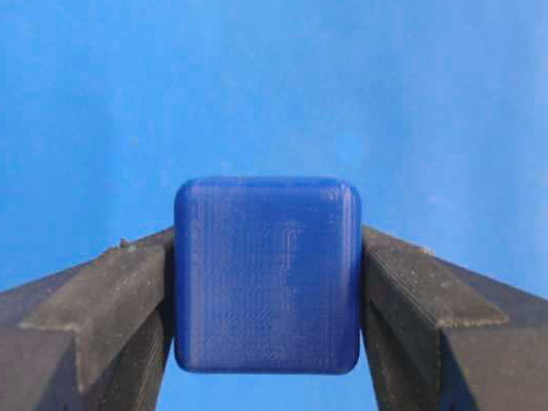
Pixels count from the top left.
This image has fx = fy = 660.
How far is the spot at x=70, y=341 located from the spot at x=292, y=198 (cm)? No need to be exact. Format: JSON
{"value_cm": 6}

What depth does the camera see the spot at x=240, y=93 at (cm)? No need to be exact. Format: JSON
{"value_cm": 28}

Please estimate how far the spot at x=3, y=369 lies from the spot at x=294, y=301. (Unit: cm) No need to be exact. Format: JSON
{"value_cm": 6}

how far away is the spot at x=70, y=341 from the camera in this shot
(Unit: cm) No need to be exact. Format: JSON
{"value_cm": 9}

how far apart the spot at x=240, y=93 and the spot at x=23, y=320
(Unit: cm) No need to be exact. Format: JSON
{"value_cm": 20}

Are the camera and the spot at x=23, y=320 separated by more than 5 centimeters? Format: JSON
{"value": true}

